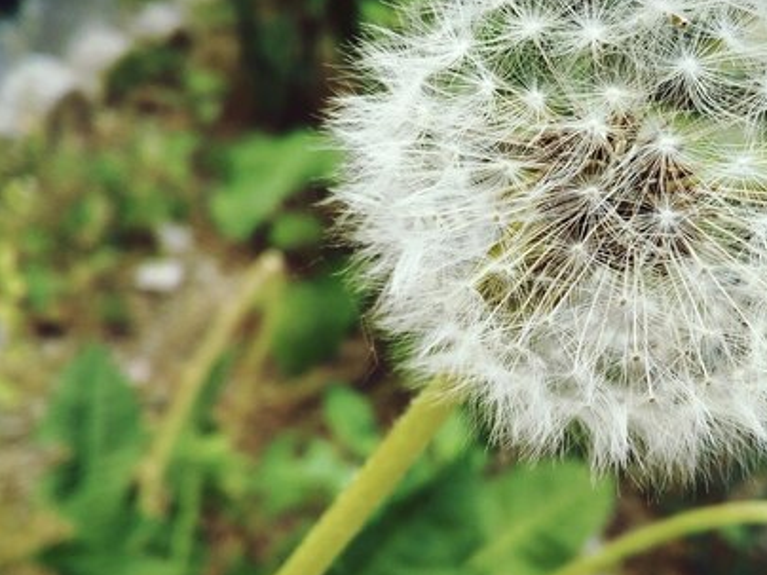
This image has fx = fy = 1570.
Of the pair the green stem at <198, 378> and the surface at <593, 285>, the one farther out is the green stem at <198, 378>.
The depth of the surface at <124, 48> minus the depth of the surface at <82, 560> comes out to nineteen centimetres.
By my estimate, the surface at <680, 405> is twenty-five centimetres from the camera.
